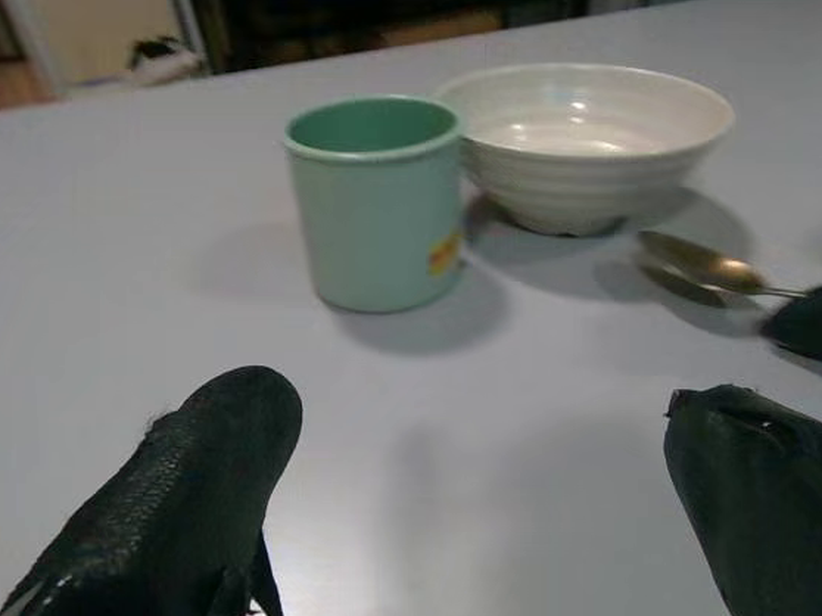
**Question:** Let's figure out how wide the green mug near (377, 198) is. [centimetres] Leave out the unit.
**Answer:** 8.1

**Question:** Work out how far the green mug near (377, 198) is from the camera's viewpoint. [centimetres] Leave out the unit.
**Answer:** 26.5

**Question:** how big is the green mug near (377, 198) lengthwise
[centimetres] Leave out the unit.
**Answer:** 11.4

